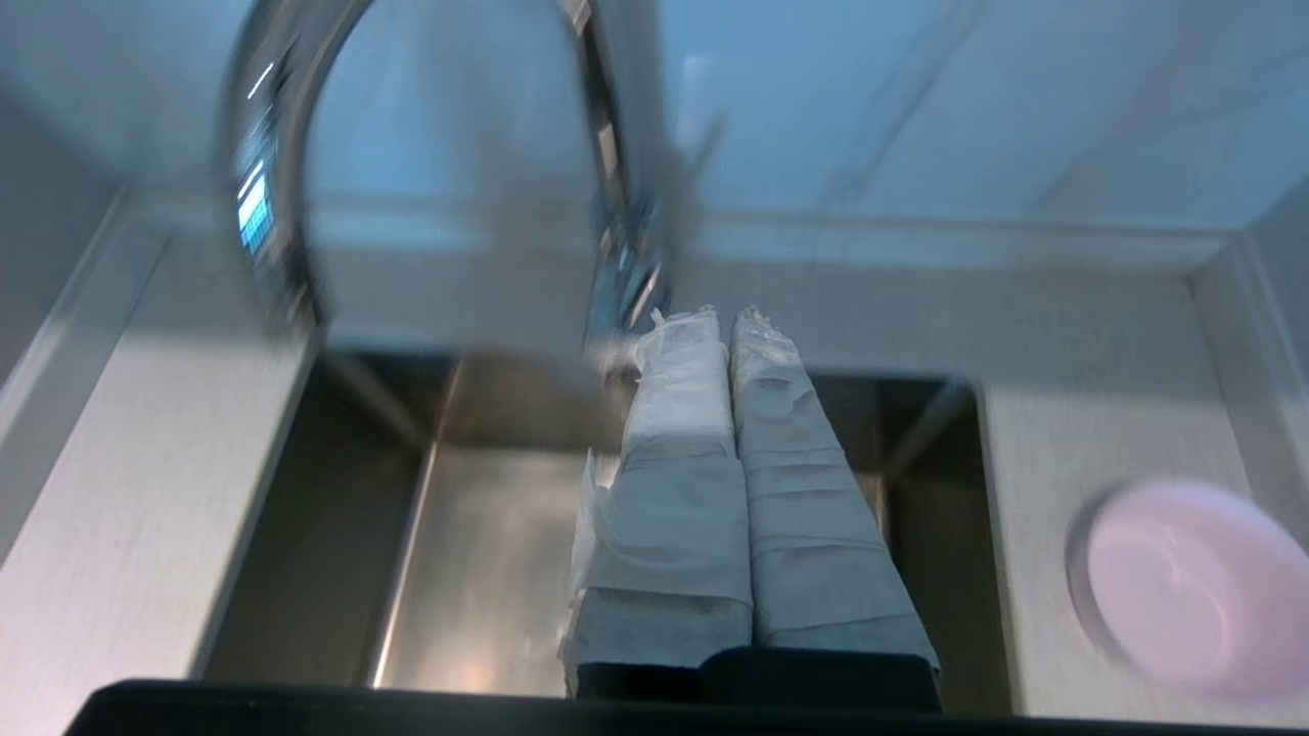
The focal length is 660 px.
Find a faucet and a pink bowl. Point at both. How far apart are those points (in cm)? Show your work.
Faucet: pixel (298, 29), depth ≈ 18.4 cm
Pink bowl: pixel (1188, 568), depth ≈ 40.0 cm
Gap in the image plane ≈ 48.0 cm
Depth gap = 40.0 − 18.4 = 21.6 cm
Straight-line distance = √(gap in the image plane² + depth gap²) = √(48.0² + 21.6²) = 52.6 cm
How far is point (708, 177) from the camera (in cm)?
45.6
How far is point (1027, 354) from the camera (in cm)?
46.8
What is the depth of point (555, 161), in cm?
45.5
